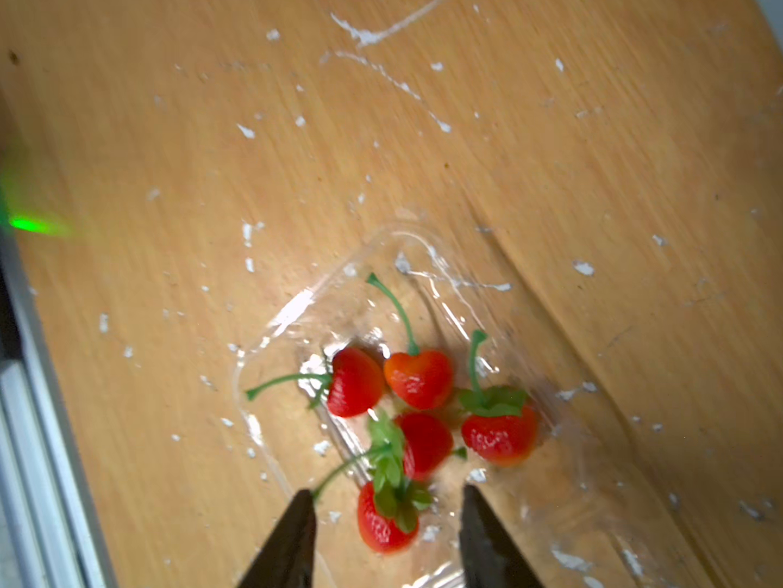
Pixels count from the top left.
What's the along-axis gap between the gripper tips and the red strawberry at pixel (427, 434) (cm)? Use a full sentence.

The approach depth from the fingertips to the red strawberry at pixel (427, 434) is about 4.5 cm.

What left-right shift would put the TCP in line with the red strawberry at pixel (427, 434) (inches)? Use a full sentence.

Lining my fingers up with the red strawberry at pixel (427, 434) takes a sideways move of 0.8 in right.

